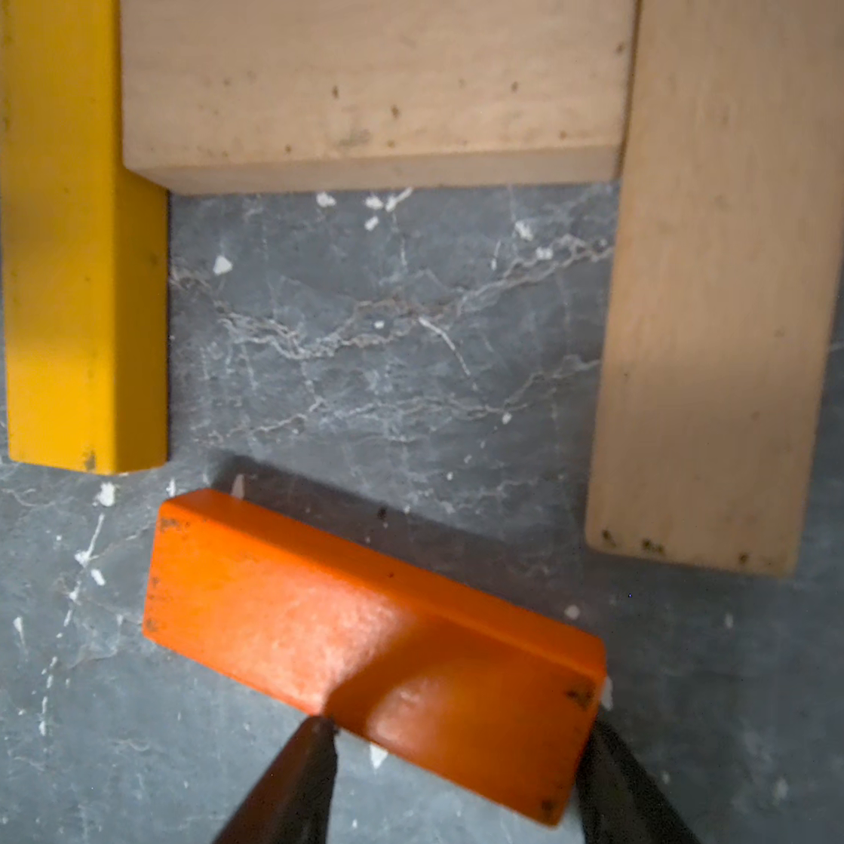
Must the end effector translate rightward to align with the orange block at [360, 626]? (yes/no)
No

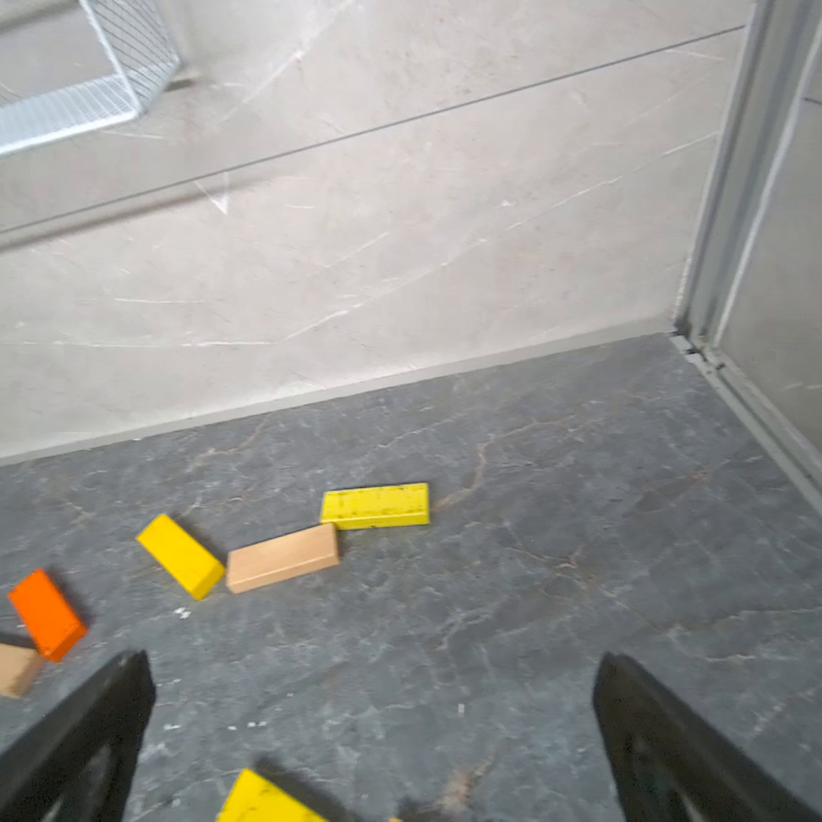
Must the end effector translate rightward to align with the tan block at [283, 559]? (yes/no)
No

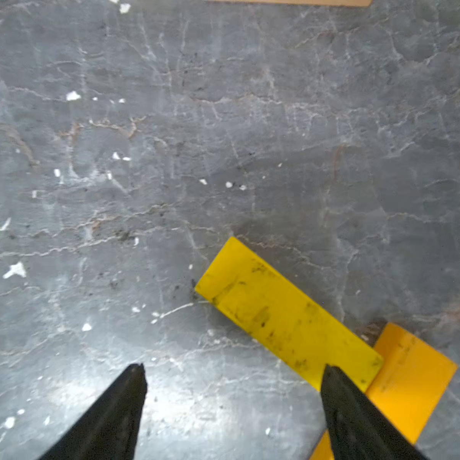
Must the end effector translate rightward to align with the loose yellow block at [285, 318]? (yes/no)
Yes

